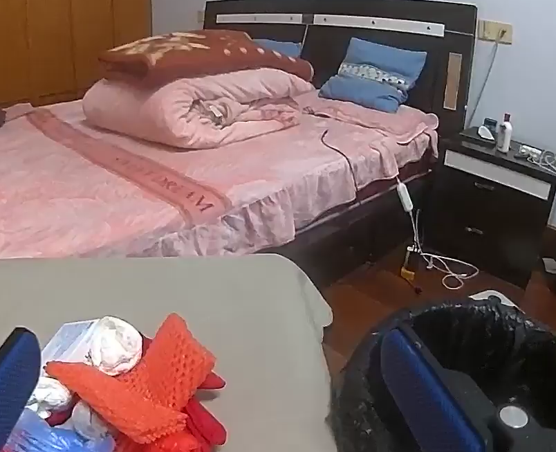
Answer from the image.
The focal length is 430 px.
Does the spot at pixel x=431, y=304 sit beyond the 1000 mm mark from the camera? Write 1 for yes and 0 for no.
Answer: 0
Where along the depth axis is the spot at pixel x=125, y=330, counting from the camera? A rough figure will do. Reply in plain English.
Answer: The spot at pixel x=125, y=330 sits 411 mm from the camera.
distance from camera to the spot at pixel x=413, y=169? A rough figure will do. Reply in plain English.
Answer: The spot at pixel x=413, y=169 appears at a camera distance of 1680 mm.
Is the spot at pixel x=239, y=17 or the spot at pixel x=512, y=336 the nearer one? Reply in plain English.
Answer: For the spot at pixel x=239, y=17 versus the spot at pixel x=512, y=336, closer to the camera is the spot at pixel x=512, y=336.
